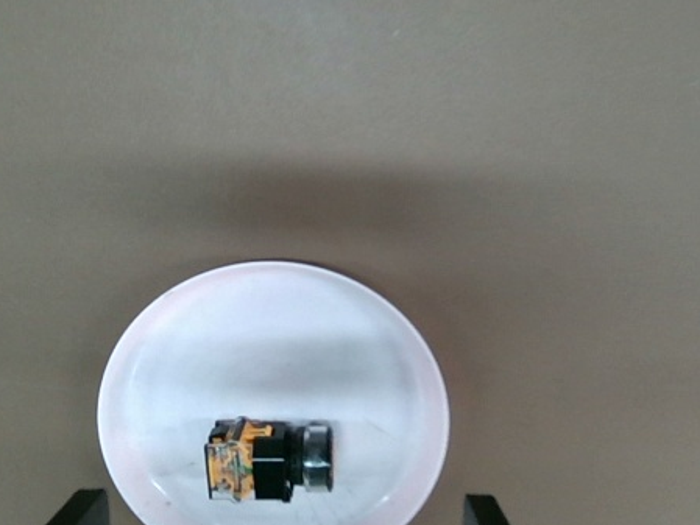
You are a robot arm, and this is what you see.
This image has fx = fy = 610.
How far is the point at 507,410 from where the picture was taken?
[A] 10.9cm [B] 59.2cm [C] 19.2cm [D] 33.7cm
D
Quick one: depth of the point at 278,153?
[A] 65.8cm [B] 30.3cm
B
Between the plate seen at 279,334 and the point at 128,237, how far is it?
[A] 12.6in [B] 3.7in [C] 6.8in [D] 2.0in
B
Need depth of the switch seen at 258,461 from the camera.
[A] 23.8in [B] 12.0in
B
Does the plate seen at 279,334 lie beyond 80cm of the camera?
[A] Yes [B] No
B
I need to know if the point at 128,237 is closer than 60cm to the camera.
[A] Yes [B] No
A
